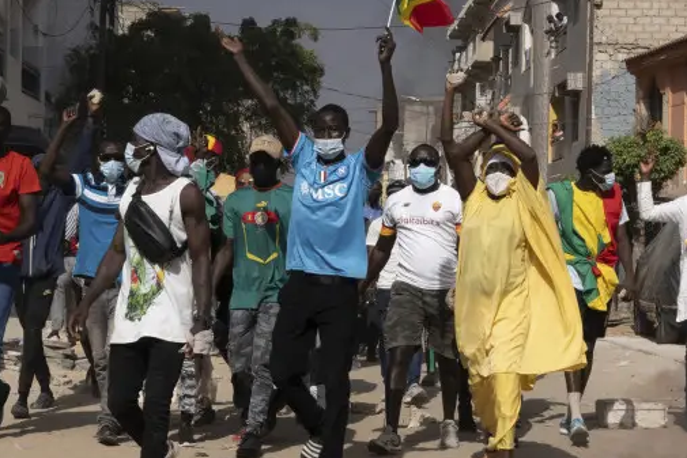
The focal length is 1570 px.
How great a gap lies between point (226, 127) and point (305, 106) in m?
2.45

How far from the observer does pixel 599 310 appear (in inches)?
391

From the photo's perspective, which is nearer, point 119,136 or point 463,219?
point 463,219

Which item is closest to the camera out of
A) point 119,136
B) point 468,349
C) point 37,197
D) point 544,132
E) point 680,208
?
point 468,349

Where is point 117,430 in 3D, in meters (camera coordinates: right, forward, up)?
(-1.32, 9.10, -1.18)

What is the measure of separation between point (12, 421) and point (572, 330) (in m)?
4.37

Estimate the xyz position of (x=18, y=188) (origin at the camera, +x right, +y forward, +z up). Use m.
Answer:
(-1.82, 8.70, 0.23)

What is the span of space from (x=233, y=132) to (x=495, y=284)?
34.6m

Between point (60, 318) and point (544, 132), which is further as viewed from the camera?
point (544, 132)

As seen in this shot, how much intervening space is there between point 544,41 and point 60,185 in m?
37.8

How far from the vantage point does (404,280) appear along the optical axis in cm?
938

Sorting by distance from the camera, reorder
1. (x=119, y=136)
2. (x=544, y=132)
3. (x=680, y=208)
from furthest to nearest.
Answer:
(x=544, y=132) → (x=119, y=136) → (x=680, y=208)

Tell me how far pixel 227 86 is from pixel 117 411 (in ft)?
111

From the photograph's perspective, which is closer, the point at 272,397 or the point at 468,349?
the point at 468,349

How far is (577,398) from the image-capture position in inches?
385

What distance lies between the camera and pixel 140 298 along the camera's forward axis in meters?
6.88

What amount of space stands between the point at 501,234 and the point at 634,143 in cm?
2627

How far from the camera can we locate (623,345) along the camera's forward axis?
16086 millimetres

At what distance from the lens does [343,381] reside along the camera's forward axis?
25.8ft

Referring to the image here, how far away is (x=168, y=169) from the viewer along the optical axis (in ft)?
23.3

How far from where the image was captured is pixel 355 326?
26.7 ft

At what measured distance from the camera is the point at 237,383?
10.1 meters

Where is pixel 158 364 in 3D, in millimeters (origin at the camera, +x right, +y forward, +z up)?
(-809, 6807, -594)
